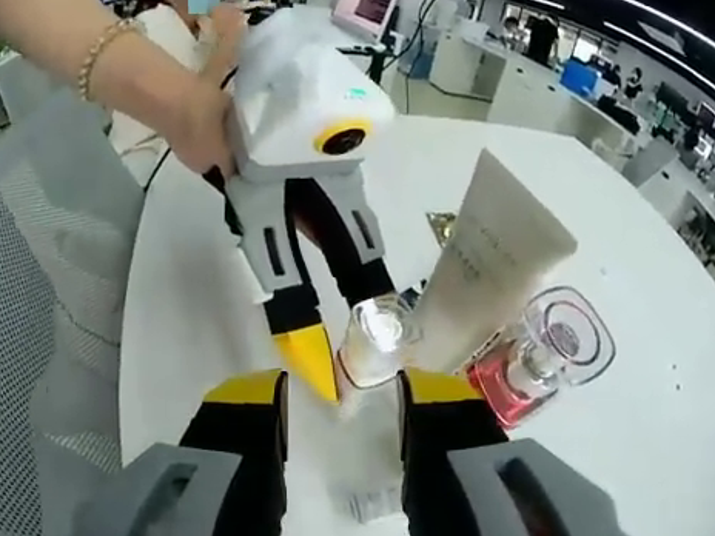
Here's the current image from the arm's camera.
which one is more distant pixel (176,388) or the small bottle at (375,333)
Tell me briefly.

Of the two, pixel (176,388) and the small bottle at (375,333), the farther is pixel (176,388).

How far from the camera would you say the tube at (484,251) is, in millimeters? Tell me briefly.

The range from the camera to the tube at (484,251) is 132 millimeters.

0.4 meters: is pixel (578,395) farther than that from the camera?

No

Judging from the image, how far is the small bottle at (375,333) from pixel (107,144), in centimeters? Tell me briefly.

The distance separating the small bottle at (375,333) and pixel (107,144) is roughly 36.8 centimeters.

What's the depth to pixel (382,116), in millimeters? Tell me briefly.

The distance from the camera to pixel (382,116) is 142 millimeters.

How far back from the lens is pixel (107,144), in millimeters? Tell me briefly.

From where the picture was taken, pixel (107,144) is about 277 millimeters away.

